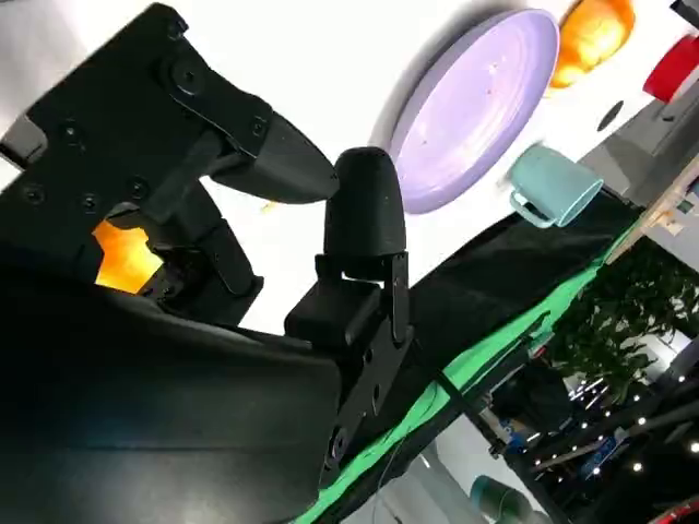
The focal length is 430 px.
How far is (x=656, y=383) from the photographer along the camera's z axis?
486.3 centimetres

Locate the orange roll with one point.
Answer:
(126, 257)

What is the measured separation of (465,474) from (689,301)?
11.469 ft

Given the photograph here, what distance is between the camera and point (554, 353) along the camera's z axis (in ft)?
13.522

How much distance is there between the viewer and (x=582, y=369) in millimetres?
3997

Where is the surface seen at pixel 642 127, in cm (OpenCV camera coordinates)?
(135.1, -64.4, 195.4)

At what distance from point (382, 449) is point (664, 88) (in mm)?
861

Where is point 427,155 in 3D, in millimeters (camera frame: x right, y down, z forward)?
(71, -101, 391)

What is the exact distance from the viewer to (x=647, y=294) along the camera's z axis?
3.712 meters

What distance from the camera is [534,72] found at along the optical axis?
389 mm

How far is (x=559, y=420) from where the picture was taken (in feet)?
9.560

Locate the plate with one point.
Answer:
[471,108]

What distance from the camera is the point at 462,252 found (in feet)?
3.582

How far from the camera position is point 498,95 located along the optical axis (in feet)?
1.304

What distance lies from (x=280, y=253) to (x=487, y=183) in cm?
32.3

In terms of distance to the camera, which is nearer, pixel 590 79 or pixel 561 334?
pixel 590 79

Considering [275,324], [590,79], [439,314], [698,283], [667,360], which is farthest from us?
[667,360]

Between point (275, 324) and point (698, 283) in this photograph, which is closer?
point (275, 324)

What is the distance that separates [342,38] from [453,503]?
1.648m
